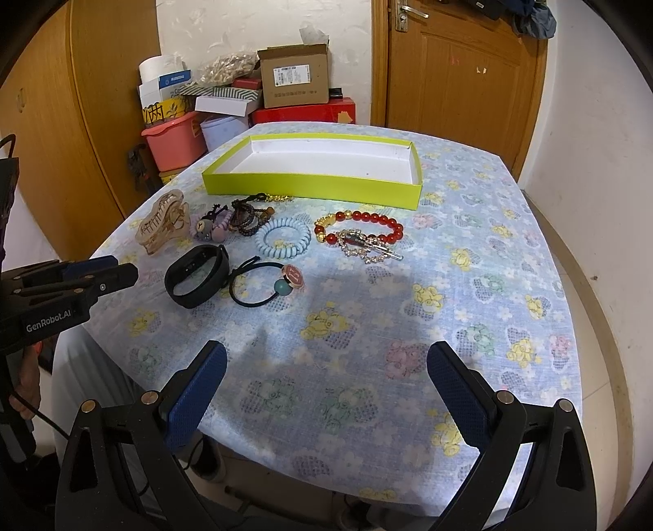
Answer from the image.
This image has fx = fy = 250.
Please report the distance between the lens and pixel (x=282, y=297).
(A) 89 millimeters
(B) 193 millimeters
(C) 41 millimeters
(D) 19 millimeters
B

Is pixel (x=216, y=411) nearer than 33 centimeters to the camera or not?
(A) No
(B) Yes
B

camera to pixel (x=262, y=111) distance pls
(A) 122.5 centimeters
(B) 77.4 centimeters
B

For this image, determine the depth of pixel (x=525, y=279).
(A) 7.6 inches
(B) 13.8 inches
A

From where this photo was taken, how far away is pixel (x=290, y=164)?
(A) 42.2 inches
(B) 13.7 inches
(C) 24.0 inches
B

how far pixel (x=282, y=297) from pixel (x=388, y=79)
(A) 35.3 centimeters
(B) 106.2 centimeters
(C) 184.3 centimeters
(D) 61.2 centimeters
B

